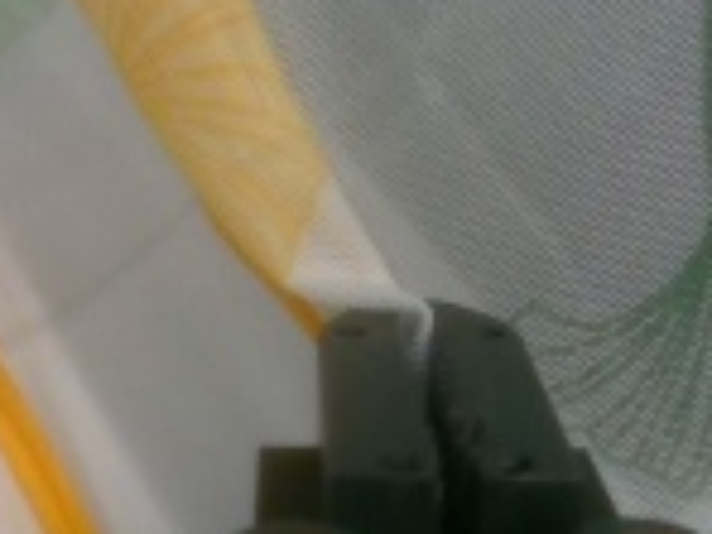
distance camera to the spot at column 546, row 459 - 0.08m
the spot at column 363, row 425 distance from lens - 0.09m
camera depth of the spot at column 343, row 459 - 0.08m
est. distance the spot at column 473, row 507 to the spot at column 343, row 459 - 0.01m
